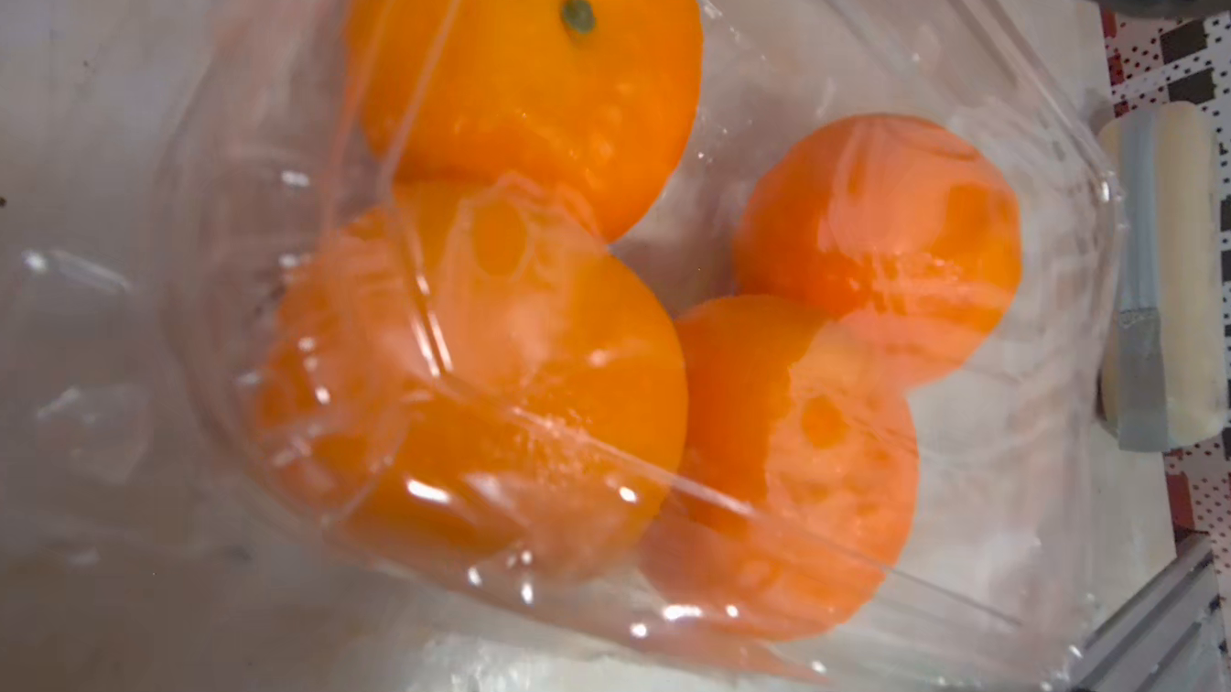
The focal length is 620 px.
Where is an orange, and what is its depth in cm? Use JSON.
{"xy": [882, 221], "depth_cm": 15.1}
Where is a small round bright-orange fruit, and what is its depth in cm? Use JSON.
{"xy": [804, 434], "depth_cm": 12.8}
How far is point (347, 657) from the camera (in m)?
0.137
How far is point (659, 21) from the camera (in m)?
0.124
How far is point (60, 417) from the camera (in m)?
0.114
